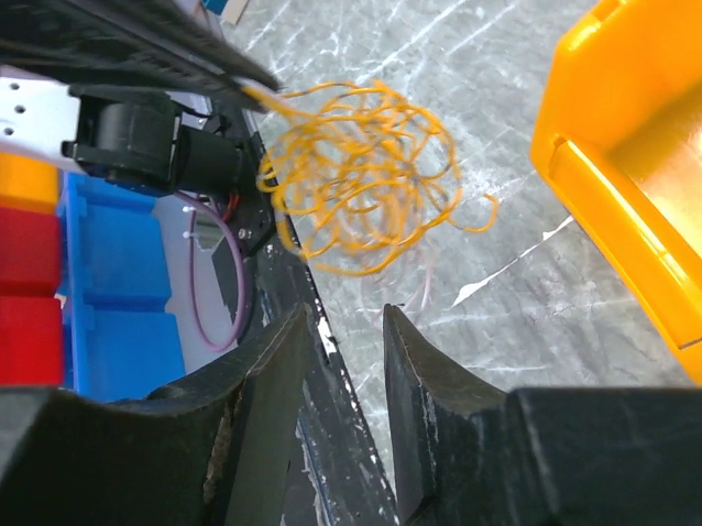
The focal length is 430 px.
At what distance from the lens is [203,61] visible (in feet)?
0.416

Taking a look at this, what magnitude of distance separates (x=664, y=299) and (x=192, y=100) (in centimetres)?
55.2

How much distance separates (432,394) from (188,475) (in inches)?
1.55

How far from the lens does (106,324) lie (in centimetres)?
46.7

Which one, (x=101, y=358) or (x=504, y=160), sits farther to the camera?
(x=101, y=358)

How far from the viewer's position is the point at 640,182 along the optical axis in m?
0.194

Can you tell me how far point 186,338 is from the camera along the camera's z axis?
0.506m

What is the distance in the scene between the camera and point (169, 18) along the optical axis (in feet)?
0.383

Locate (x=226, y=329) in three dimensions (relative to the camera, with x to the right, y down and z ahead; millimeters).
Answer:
(-127, 68, 443)

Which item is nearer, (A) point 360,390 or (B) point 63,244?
(A) point 360,390

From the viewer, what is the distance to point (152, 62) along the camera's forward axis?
0.392 ft

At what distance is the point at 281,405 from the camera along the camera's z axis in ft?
0.358

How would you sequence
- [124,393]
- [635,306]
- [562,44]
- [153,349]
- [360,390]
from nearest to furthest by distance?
1. [562,44]
2. [635,306]
3. [360,390]
4. [124,393]
5. [153,349]

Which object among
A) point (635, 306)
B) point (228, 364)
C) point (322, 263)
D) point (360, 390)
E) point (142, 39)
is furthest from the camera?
point (322, 263)

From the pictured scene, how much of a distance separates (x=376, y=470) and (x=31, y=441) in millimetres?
289

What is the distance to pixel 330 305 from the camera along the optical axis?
0.340m

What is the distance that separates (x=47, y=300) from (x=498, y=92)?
0.496 m

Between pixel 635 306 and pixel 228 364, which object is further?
pixel 635 306

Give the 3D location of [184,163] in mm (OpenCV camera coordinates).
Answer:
(-152, -91, 395)

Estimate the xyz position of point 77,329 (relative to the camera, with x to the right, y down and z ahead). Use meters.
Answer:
(-0.276, 0.067, 0.438)

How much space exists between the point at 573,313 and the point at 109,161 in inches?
13.45

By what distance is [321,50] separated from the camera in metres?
0.382

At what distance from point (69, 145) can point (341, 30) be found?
0.776ft
